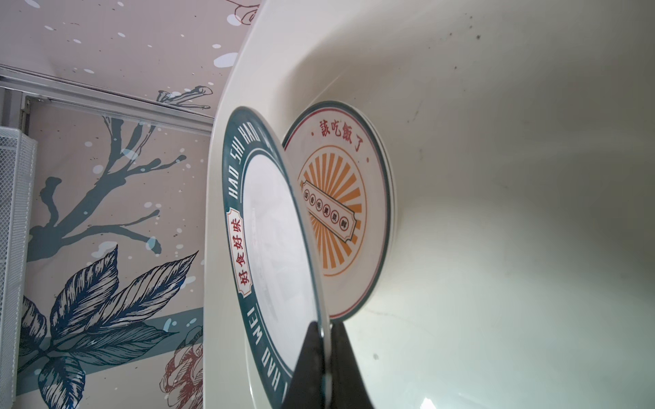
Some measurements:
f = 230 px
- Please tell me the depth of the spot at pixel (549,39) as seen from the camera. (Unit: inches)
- 3.8 inches
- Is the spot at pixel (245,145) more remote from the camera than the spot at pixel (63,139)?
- no
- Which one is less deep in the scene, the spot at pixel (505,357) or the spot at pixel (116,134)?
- the spot at pixel (505,357)
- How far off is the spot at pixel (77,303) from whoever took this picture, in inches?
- 18.7 inches
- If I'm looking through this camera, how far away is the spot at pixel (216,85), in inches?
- 18.4 inches
